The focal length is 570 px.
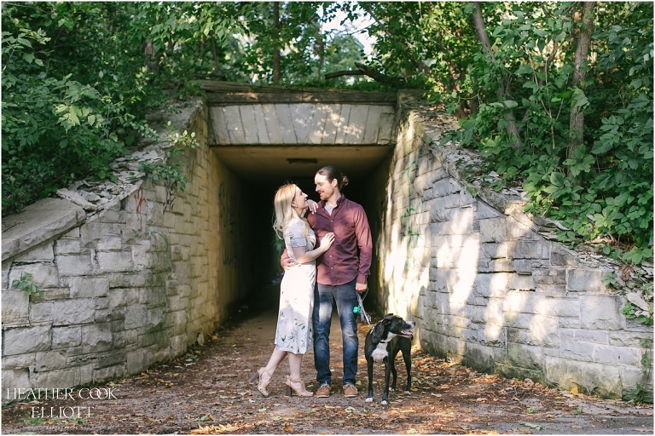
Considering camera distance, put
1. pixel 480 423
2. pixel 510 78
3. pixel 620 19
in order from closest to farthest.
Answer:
pixel 480 423 → pixel 510 78 → pixel 620 19

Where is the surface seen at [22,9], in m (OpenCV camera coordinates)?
(-3.51, -2.40, 6.56)

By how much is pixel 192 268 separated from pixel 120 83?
2463mm

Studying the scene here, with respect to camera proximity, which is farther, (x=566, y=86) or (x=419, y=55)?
(x=419, y=55)

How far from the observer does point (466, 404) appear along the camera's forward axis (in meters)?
4.51

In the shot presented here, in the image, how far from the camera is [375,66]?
921cm

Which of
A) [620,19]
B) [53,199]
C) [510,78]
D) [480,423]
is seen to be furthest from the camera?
[620,19]

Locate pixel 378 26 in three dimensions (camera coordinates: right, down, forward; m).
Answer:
(0.76, -2.88, 8.57)

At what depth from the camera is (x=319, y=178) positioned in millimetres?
4809

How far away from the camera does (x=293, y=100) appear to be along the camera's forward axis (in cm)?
845

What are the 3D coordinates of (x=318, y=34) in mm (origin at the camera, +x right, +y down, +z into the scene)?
(-175, -3589, 11125)

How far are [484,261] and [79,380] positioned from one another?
3.88m

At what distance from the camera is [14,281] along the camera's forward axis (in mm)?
4457

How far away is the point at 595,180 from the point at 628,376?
1.78 m

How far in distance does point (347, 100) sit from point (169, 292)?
395 cm

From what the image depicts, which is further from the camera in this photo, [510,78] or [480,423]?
[510,78]

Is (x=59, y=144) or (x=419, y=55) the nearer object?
(x=59, y=144)

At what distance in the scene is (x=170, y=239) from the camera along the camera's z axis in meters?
6.57

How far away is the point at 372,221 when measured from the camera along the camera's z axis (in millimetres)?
11820

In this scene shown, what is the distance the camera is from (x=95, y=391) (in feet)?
16.0

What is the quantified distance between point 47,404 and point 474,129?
182 inches

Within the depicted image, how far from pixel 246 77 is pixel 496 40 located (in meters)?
6.90

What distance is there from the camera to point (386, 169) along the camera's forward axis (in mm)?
9695
